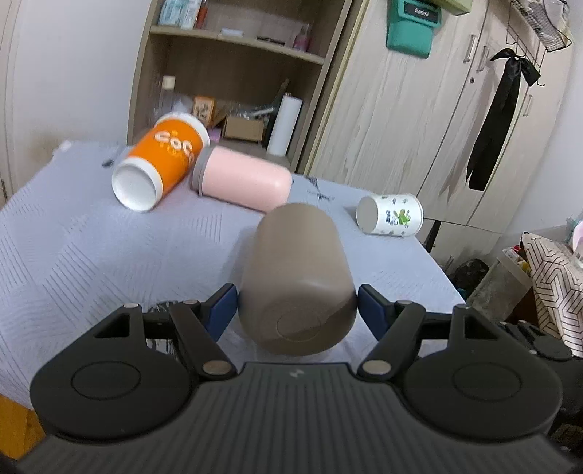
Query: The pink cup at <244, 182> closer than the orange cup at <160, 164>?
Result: No
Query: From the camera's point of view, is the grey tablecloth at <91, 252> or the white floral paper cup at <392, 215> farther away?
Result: The white floral paper cup
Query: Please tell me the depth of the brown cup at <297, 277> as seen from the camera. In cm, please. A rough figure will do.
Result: About 13 centimeters
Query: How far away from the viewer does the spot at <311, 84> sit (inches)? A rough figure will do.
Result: About 28 inches
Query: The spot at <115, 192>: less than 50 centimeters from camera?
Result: Yes
